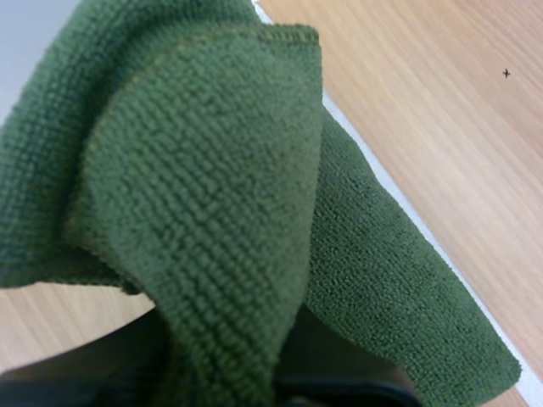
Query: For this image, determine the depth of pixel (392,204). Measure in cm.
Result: Somewhere near 16 cm.
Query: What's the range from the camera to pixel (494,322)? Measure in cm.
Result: 16 cm.
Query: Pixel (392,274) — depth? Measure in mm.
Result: That's 153 mm.
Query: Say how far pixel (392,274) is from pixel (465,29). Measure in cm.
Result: I'd say 15 cm.
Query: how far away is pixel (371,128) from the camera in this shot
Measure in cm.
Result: 18 cm.
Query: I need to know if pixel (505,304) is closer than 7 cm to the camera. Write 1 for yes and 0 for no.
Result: 0
